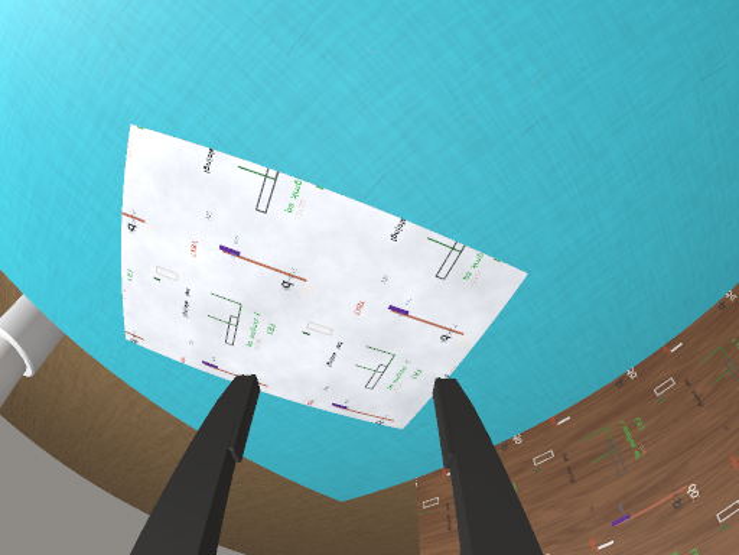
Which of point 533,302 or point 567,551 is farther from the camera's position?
point 567,551

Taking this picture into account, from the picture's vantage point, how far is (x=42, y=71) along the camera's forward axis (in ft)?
0.504

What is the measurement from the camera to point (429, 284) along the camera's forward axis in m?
0.251

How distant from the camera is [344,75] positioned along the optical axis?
0.579 feet

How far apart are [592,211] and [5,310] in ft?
8.359

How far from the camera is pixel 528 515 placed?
451 millimetres

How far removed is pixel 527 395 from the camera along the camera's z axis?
12.73 inches

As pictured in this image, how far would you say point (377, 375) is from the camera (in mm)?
304

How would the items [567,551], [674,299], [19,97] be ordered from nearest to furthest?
1. [19,97]
2. [674,299]
3. [567,551]

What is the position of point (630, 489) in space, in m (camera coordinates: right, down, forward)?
(0.382, 0.310, 0.362)

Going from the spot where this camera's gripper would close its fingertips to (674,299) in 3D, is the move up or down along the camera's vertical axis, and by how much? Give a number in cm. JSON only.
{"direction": "up", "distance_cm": 2.5}

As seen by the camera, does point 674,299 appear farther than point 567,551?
No

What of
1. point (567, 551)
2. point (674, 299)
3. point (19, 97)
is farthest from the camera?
point (567, 551)

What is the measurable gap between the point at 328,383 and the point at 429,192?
0.191 m

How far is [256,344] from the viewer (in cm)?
28.7

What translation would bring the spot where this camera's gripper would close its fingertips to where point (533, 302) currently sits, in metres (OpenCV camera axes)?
(0.139, -0.027, 0.109)

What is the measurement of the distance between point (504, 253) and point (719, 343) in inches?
19.96

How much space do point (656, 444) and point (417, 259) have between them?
1.624 feet

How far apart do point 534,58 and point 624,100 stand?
71 millimetres

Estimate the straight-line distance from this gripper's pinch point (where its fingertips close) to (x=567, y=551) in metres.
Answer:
0.515

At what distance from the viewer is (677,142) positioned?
180mm

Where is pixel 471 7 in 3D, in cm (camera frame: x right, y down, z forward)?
(5.6, -14.7, 15.2)

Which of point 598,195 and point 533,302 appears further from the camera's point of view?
point 533,302

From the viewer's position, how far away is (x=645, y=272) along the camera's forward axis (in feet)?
0.794

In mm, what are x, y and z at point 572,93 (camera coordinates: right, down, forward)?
(123, -112, 174)

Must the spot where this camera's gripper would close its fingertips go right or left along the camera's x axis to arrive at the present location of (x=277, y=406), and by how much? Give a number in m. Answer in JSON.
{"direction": "left", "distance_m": 0.081}

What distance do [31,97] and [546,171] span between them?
38.4 centimetres
